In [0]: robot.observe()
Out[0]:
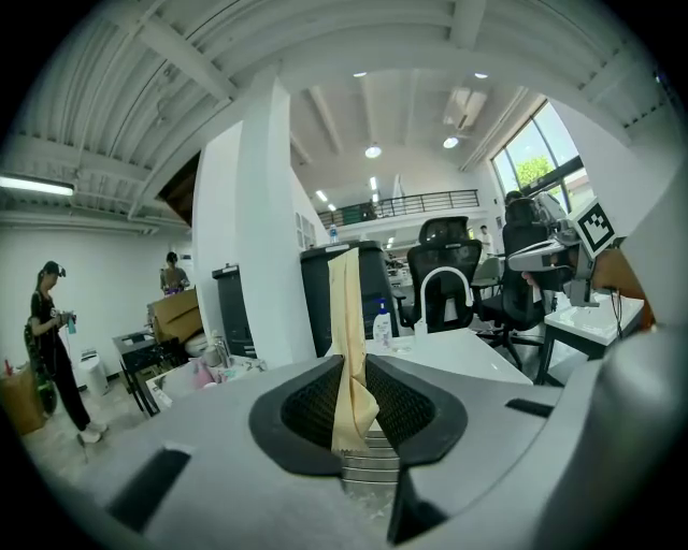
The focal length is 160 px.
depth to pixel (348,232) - 6.2 meters
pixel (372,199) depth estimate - 6.0 meters
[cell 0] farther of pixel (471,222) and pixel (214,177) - pixel (471,222)
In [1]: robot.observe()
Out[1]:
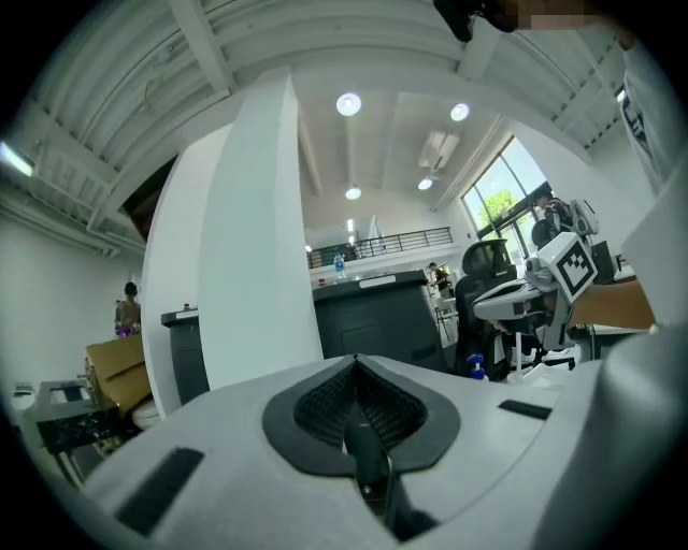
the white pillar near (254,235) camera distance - 0.3 meters
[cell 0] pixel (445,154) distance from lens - 5.2 meters
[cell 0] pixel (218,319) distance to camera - 1.2 meters
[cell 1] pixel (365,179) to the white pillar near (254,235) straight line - 6.9 meters
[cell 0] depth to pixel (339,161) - 5.7 meters
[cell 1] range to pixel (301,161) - 4.9 meters
